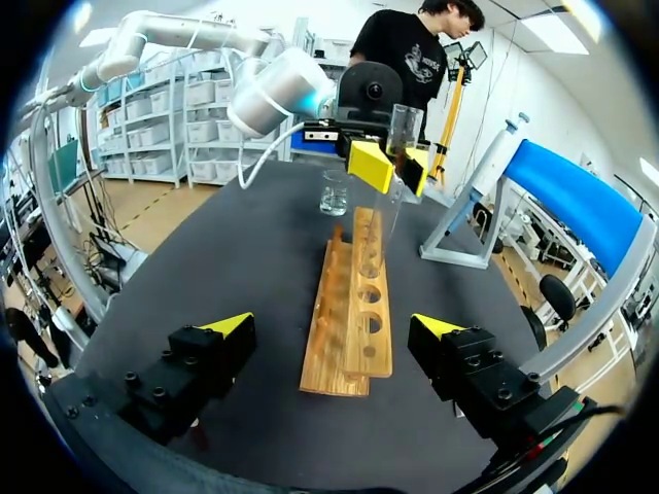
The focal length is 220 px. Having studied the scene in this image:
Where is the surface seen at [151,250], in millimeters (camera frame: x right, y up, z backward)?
(-1404, -78, -1239)

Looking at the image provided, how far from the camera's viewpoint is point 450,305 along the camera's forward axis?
0.29m

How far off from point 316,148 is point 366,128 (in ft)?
5.55

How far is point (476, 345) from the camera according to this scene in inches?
2.47

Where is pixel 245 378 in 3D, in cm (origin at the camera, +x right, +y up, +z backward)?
(-9.1, -14.1, -17.7)

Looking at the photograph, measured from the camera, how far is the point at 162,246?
301mm

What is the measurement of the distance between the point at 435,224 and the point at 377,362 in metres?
0.45

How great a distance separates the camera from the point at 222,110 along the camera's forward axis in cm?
199.1

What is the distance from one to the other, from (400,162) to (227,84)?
7.129 feet

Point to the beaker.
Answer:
(335, 191)

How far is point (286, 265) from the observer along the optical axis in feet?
1.06

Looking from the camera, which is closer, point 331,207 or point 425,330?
point 425,330

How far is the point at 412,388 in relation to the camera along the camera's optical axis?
187 millimetres

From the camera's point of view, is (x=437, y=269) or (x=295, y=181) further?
(x=295, y=181)

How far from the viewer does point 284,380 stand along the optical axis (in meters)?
0.18

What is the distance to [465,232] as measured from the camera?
0.50 metres

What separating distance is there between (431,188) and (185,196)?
2.33 metres

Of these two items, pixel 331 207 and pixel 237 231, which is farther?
pixel 331 207
